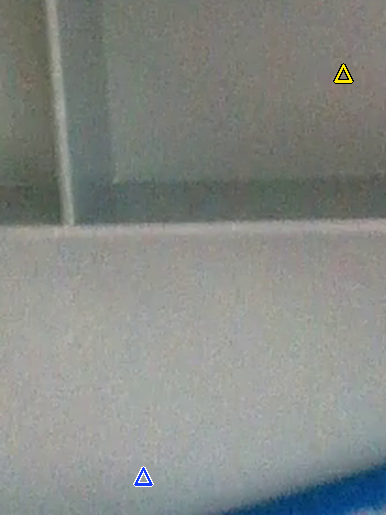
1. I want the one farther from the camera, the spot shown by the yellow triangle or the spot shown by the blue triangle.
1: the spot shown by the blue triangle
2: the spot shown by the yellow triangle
1
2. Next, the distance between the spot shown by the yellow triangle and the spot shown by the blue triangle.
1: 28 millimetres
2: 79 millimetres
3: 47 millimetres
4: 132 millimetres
2
